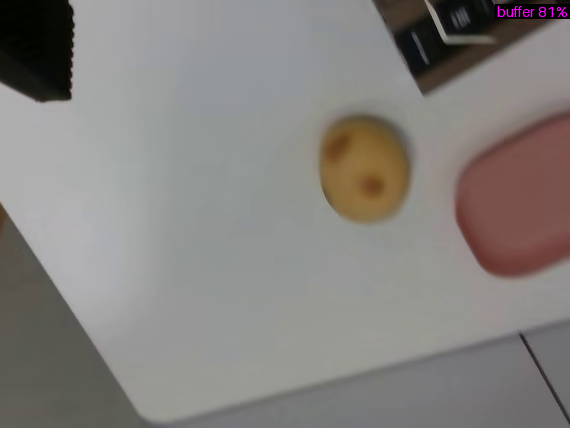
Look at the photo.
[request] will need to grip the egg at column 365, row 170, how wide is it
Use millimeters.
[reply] Roughly 58 mm.
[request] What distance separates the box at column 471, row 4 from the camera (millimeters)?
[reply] Its depth is about 342 mm.
